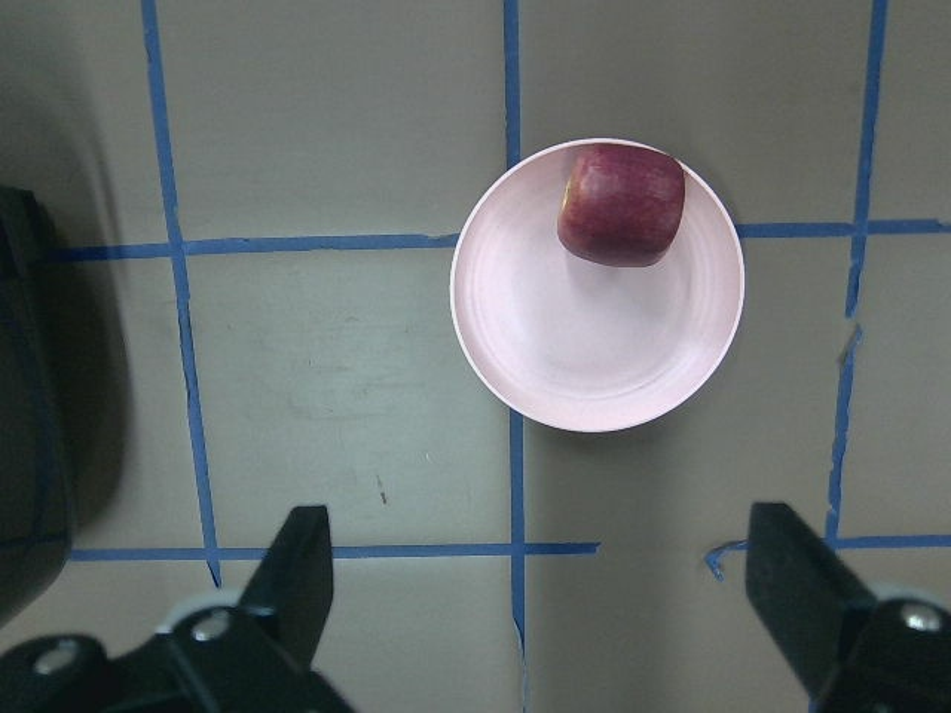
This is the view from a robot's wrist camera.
In the comparison of the apple and the plate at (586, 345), the gripper's nearest is the apple.
